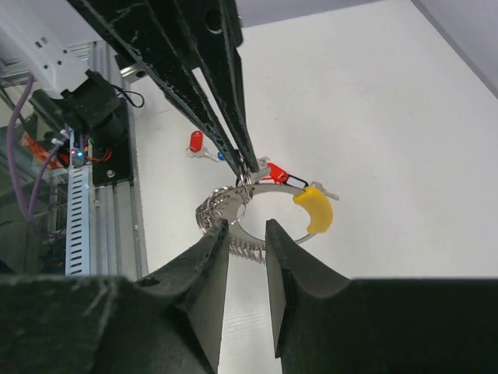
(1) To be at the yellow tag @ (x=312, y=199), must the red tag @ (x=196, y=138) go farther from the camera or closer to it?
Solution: closer
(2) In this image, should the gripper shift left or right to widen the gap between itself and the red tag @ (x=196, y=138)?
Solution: right
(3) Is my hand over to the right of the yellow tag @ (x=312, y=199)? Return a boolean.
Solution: false
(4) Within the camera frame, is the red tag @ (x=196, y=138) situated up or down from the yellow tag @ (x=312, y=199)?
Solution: up
